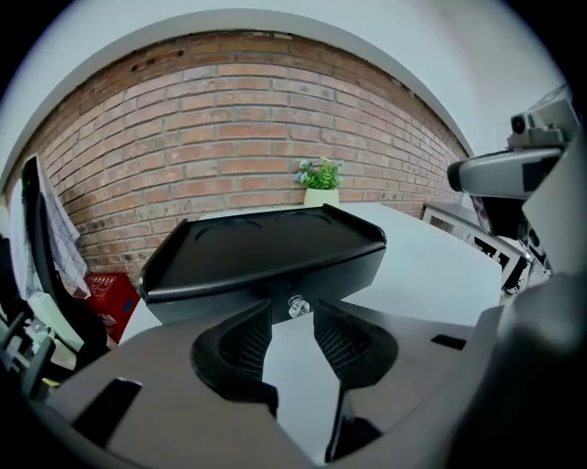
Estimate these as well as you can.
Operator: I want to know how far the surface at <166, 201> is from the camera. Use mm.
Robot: 391 millimeters
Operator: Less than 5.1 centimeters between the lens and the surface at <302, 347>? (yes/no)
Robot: no
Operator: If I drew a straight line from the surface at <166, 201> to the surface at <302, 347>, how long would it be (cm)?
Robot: 58.8 centimeters
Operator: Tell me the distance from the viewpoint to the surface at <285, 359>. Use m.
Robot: 0.105 meters
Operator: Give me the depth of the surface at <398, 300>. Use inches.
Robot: 6.4 inches
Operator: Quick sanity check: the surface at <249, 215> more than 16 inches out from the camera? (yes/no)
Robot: no
